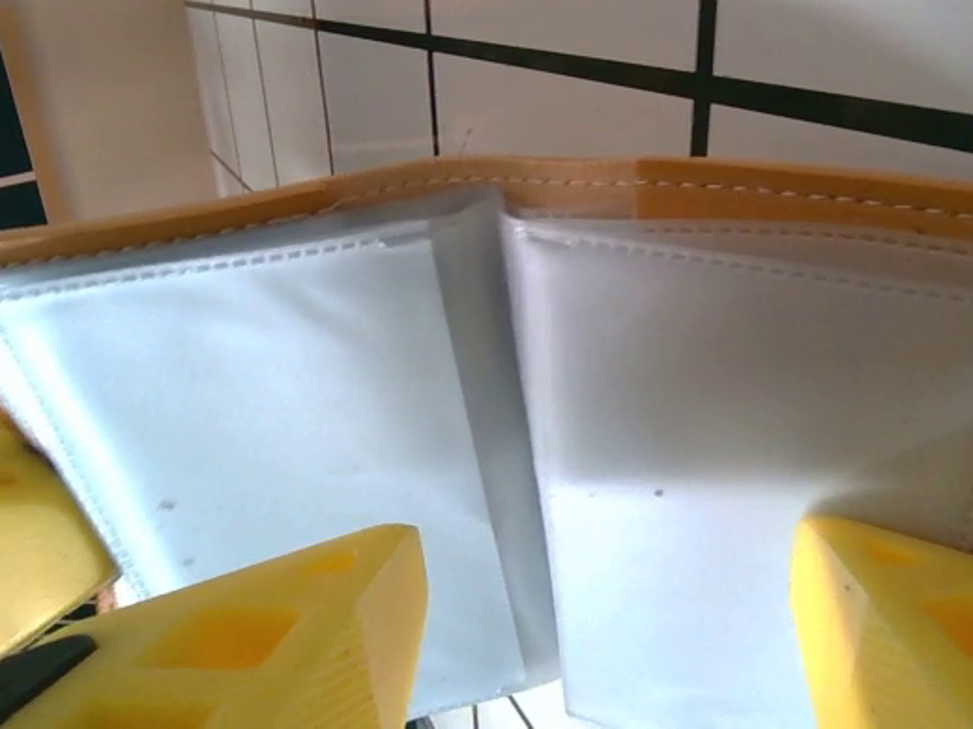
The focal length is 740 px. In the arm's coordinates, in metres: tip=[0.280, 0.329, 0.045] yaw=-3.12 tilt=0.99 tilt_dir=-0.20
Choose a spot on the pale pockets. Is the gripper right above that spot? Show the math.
Pale pockets: at (743, 449)
Where the gripper would land: (646, 544)
Offset right in the image ≈ 0.011 m
Offset up in the image ≈ 0.017 m
Image right, in the arm's axes = (cos(yaw), sin(yaw)) = (cos(-3.12), sin(-3.12)) = (-1.000, -0.022)
Image up, in the arm's axes = (-sin(yaw), cos(yaw)) = (0.022, -1.000)
Move = offset right × image right + offset up × image up = 0.011 × (-1.000, -0.022) + 0.017 × (0.022, -1.000) = (-0.011, -0.017) m
Target = tip + move = (0.280, 0.329) + (-0.011, -0.017) = (0.269, 0.312) m
Length of the move = √((-0.011)² + (-0.017)²) = 0.02025 m
Lined up (within 0.02 m)? 0.02025 ≥ 0.02, so no
